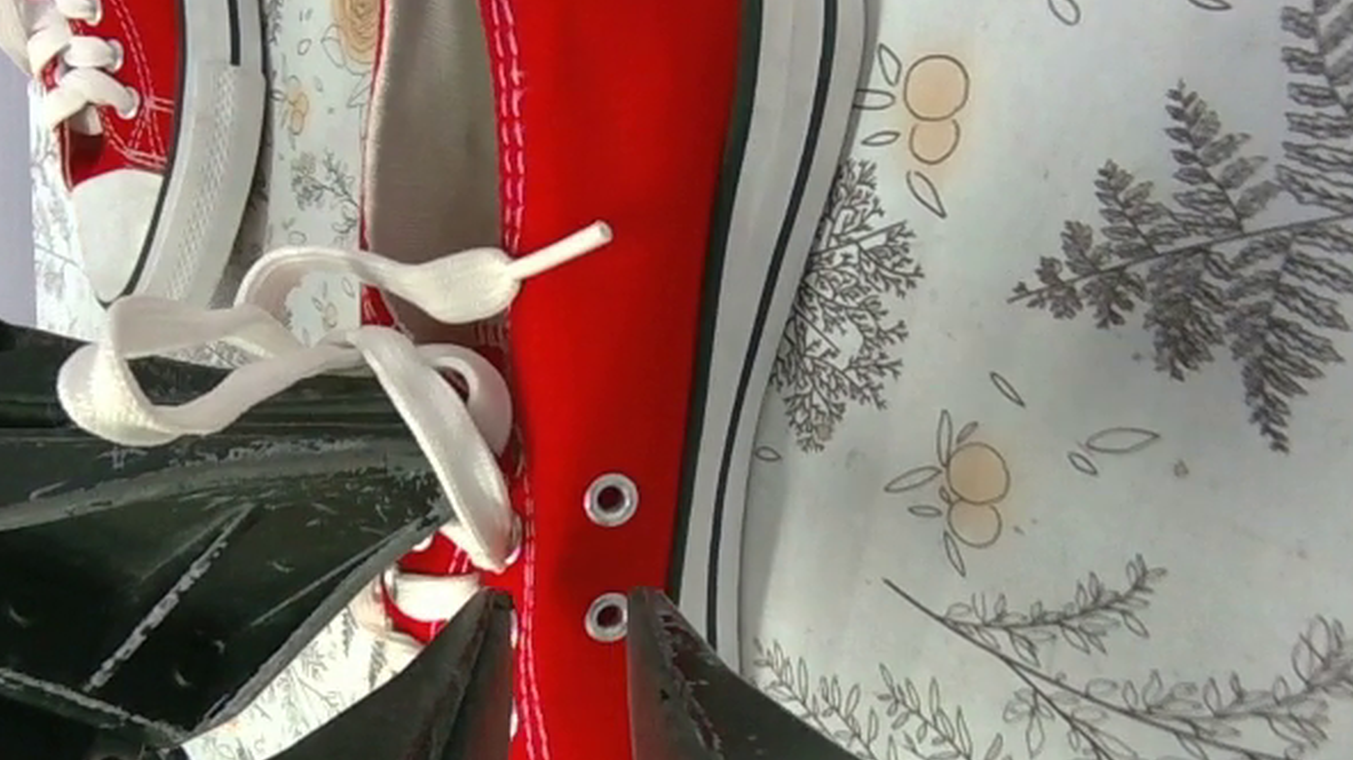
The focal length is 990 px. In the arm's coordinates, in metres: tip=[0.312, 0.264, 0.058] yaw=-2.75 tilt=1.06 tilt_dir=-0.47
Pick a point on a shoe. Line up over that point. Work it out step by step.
Shoe: pixel (115, 8)
Spot straight below the gripper: (792, 556)
Gap right in the picture ~ -0.229 m
Gap up in the picture ~ 0.144 m
Picture right, in the arm's axes = (cos(yaw), sin(yaw)) = (cos(-2.75), sin(-2.75)) = (-0.924, -0.382)
Picture up, in the arm's axes = (-sin(yaw), cos(yaw)) = (0.382, -0.924)
Move = gap right * picture right + gap up * picture up = -0.229 * (-0.924, -0.382) + 0.144 * (0.382, -0.924) = (0.267, -0.046) m
New position = tip + move = (0.312, 0.264) + (0.267, -0.046) = (0.579, 0.218) m
Distance to move = sqrt(0.267**2 + (-0.046)**2) = 0.271 m
Lined up before the move (within 0.02 m)? 0.271 >= 0.02, so no
